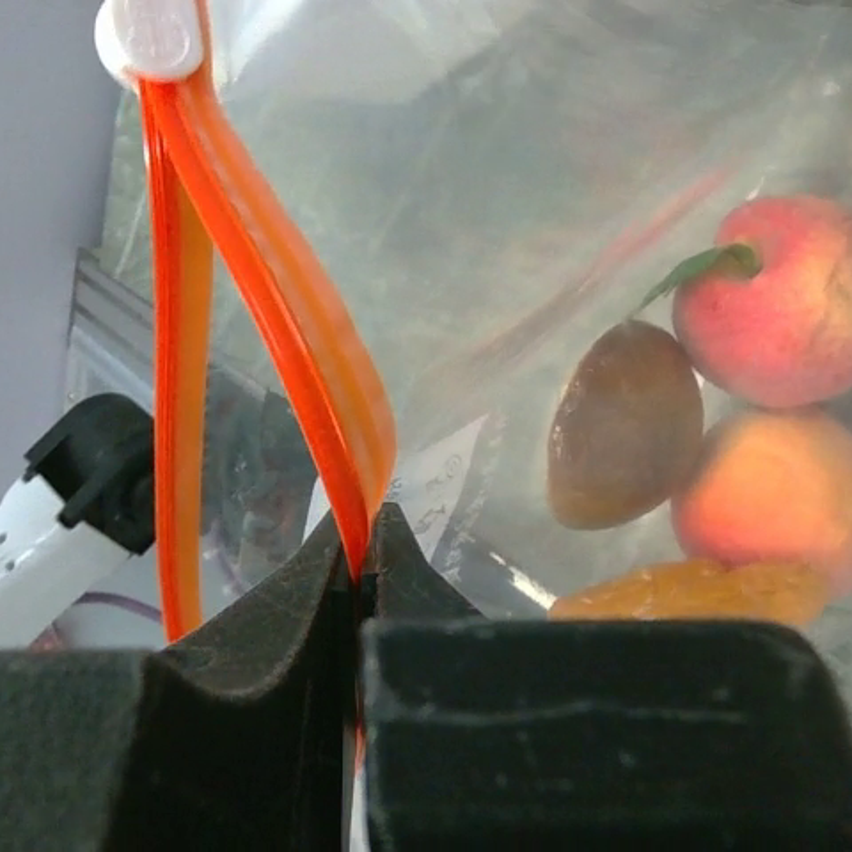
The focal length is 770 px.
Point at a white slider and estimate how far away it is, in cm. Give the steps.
Pixel: (151, 36)
Edges: (96, 47), (203, 47)
Size in the image = 203 - 96 = 107 px
Actual size ≈ 1.6 cm
Depth = focal length · actual size / size in the image = 770 · 1.6 / 107 = 11.5 cm
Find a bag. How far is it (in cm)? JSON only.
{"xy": [625, 213], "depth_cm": 34.9}
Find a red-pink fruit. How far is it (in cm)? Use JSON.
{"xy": [794, 302], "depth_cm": 25.5}
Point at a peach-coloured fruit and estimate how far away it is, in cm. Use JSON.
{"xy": [776, 497], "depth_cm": 25.5}
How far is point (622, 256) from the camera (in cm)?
35.3
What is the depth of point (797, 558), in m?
0.26
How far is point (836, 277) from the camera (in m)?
0.25
